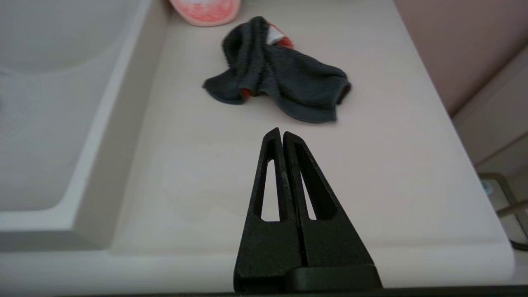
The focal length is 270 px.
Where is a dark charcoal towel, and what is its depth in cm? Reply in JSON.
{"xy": [305, 83], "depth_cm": 32.4}
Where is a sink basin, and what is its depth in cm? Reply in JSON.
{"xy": [81, 45], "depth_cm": 39.9}
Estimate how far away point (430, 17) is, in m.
0.495
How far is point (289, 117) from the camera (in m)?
0.325
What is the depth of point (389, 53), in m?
0.380
